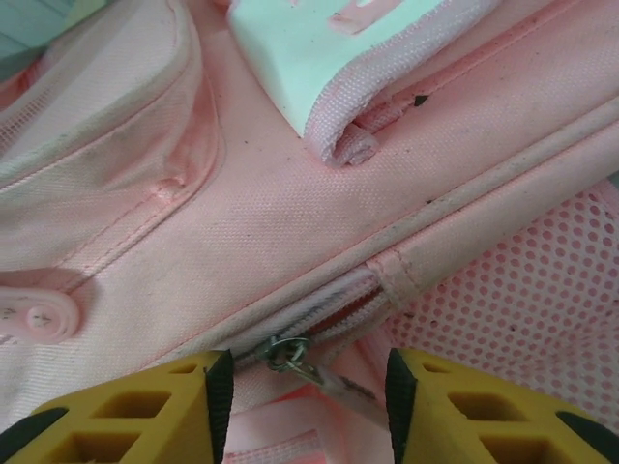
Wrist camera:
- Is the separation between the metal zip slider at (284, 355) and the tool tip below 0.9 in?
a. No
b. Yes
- b
